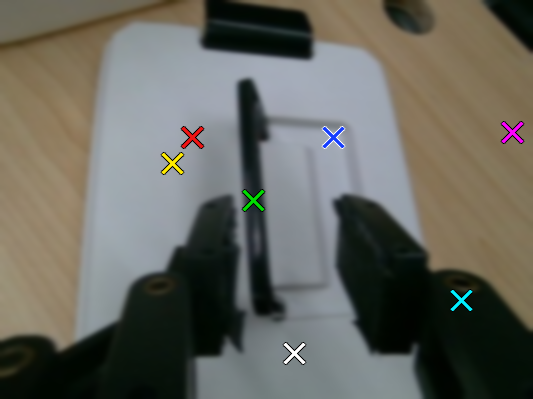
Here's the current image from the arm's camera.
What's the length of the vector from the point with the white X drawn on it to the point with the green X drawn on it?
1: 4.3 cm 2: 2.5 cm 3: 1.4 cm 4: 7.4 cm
4: 7.4 cm

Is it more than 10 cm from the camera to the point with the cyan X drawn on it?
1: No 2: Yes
1: No

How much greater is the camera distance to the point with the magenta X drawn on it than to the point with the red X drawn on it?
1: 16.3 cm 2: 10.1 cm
2: 10.1 cm

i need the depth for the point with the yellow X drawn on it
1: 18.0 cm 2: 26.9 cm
1: 18.0 cm

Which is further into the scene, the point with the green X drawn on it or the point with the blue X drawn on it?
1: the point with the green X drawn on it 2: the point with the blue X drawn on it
2: the point with the blue X drawn on it

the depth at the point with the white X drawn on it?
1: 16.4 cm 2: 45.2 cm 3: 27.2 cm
1: 16.4 cm

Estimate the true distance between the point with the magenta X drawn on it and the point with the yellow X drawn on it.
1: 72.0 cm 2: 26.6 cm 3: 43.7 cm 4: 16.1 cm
2: 26.6 cm

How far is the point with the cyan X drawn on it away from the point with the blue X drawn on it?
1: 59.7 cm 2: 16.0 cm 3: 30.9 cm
2: 16.0 cm

